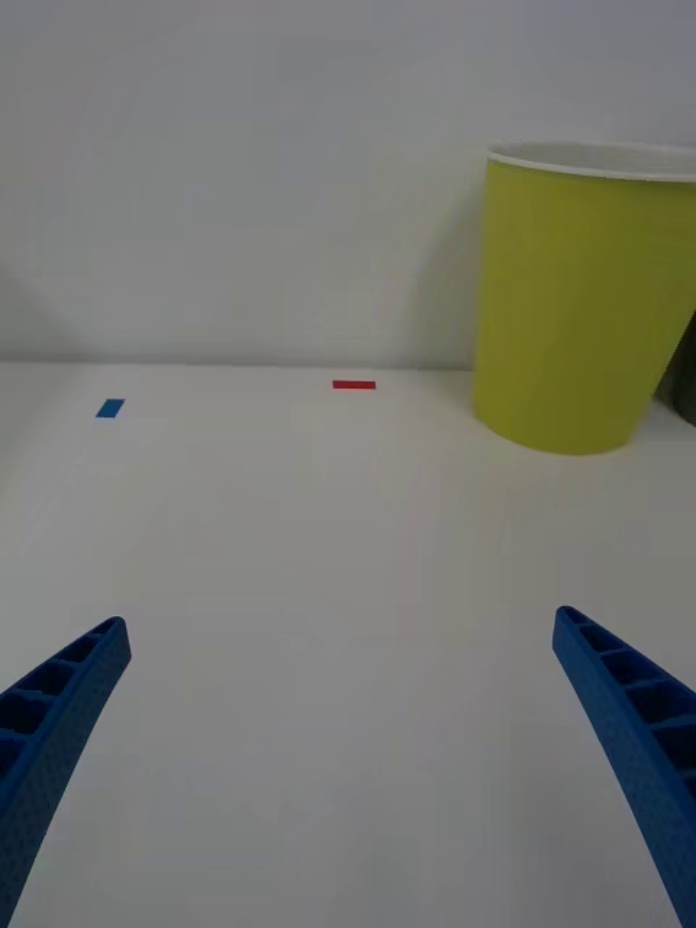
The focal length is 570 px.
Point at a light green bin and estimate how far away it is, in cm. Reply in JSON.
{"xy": [582, 306], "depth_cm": 42.8}
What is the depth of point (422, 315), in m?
0.622
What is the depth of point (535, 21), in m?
0.474
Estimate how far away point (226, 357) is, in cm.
64.5
